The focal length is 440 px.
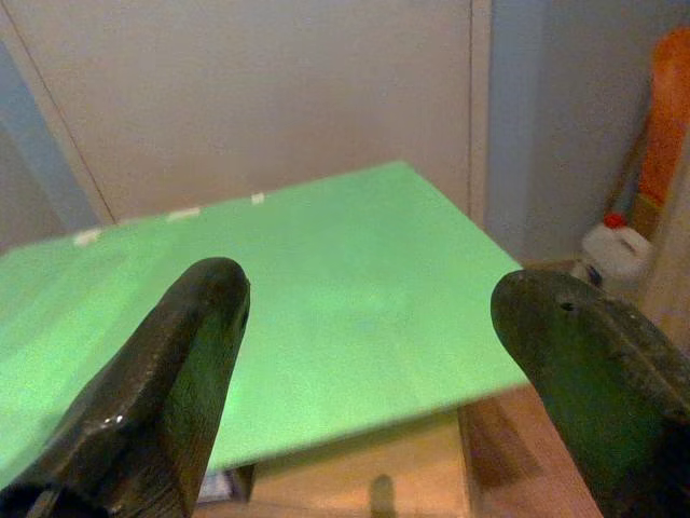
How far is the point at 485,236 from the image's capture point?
0.47m

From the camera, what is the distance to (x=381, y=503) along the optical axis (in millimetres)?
302

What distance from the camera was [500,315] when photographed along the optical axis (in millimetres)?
99

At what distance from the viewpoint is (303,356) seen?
361 mm

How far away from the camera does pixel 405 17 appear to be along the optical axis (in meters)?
0.83

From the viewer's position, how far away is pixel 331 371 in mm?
344

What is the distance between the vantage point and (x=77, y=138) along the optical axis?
946mm

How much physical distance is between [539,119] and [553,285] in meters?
0.95

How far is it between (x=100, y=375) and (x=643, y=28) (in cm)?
108.3

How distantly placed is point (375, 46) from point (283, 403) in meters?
0.75

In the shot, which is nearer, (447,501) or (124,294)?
(447,501)

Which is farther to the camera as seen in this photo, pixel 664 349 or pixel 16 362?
pixel 16 362

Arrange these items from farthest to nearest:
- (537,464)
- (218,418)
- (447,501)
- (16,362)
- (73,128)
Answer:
(73,128)
(537,464)
(16,362)
(447,501)
(218,418)

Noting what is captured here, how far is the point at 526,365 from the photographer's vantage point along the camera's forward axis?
92 mm

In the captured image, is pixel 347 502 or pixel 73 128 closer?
pixel 347 502

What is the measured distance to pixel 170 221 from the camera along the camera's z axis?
668mm

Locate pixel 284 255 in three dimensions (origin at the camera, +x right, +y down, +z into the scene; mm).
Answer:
(-72, -2, 516)

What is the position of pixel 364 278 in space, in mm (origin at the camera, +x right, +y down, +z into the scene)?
(21, 23, 443)

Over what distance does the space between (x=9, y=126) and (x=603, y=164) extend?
130.6 centimetres

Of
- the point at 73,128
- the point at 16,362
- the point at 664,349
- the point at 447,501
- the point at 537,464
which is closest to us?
the point at 664,349

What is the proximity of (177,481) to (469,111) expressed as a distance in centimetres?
95.5

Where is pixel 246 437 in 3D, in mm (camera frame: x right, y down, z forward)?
(-69, 128, 305)

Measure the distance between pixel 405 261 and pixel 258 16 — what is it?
63.7 cm
